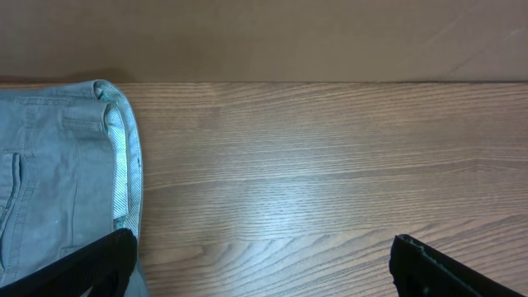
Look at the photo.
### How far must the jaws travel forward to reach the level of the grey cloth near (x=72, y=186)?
18.2 centimetres

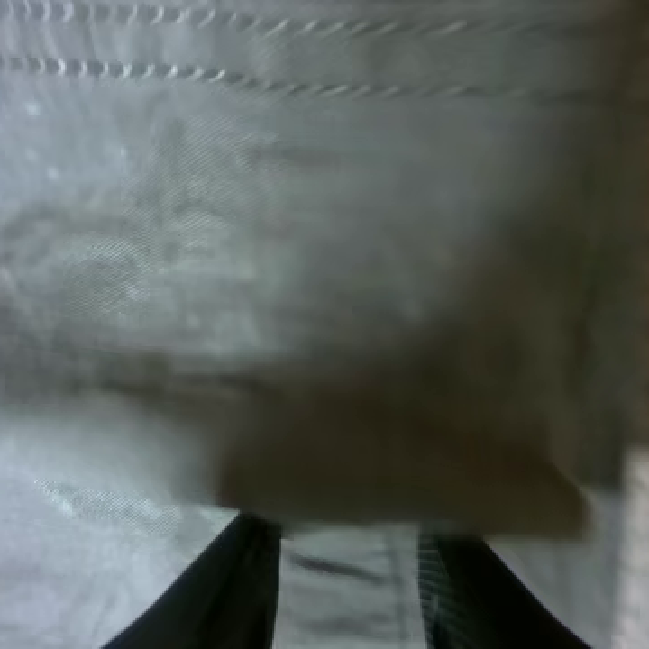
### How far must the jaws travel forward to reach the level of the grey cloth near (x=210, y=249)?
1.8 centimetres

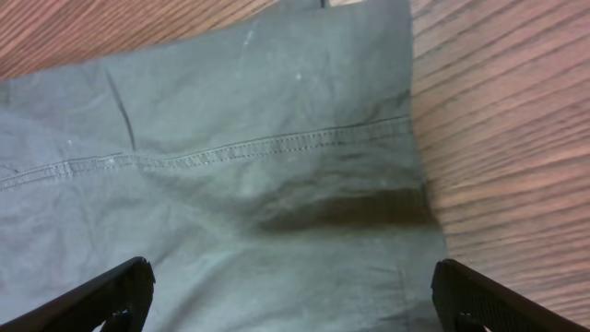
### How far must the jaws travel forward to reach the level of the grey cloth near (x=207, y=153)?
12.4 centimetres

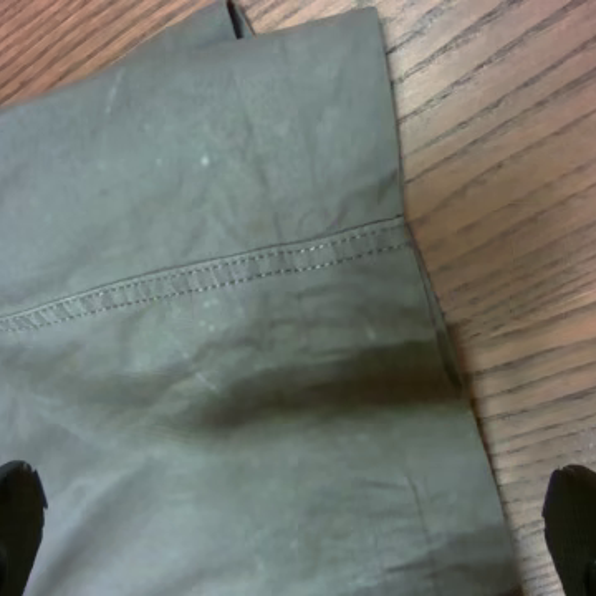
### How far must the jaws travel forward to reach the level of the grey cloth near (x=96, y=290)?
12.2 centimetres

